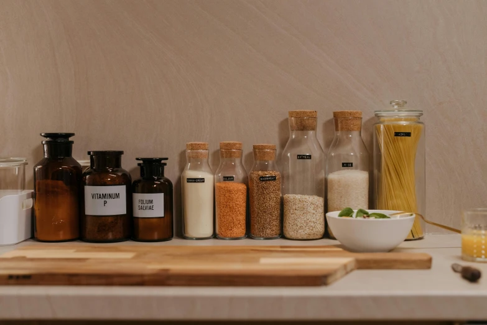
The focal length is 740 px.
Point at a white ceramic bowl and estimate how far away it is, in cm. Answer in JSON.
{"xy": [371, 231], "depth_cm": 140.0}
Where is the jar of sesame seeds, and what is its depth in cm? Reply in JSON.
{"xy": [303, 178], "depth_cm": 162.1}
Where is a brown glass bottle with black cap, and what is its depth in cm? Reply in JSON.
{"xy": [56, 190], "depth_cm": 156.1}
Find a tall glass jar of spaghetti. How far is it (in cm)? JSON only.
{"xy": [400, 162], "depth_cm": 157.6}
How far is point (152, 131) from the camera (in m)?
1.679
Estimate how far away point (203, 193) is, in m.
1.597
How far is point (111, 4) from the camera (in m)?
1.676
